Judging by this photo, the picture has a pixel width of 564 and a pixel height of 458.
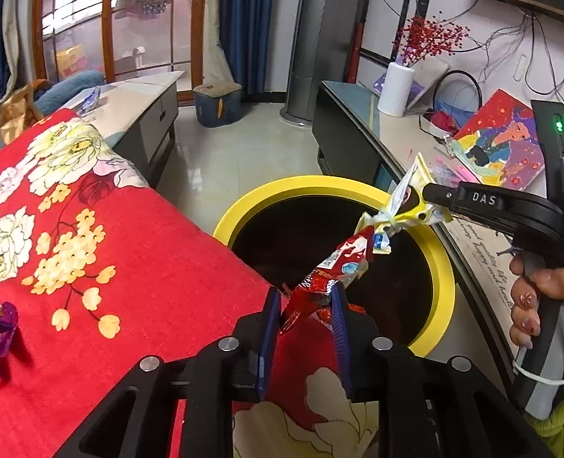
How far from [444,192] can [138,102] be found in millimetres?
1060

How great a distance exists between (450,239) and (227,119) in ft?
5.002

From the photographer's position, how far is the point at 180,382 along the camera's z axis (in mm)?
67

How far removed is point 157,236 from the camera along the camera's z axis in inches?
7.31

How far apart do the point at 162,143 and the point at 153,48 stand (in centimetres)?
125.7

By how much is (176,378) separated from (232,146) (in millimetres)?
1461

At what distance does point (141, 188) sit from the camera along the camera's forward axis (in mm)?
226

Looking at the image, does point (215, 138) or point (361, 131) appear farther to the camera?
point (215, 138)

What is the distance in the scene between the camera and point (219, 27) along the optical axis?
130.4cm

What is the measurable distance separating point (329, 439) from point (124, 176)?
11.13 inches

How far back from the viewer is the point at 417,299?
0.924 ft

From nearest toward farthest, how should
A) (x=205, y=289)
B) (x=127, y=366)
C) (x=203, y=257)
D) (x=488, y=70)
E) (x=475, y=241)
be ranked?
(x=127, y=366), (x=205, y=289), (x=203, y=257), (x=475, y=241), (x=488, y=70)

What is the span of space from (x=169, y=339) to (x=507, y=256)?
582mm

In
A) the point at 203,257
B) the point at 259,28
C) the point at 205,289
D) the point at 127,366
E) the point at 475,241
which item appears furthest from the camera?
the point at 259,28

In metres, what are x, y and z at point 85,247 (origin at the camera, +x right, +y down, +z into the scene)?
(-0.162, 0.014, 0.169)

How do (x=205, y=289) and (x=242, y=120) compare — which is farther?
(x=242, y=120)

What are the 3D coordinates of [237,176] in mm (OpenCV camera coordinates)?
(-213, -249, 1216)

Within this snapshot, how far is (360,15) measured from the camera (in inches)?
48.00

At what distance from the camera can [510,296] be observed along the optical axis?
32.0cm

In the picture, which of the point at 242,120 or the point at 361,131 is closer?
the point at 361,131

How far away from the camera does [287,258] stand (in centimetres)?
40.6

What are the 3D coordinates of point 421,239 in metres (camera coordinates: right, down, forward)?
(0.175, 0.012, 0.296)

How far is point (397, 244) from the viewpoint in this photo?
33.6cm
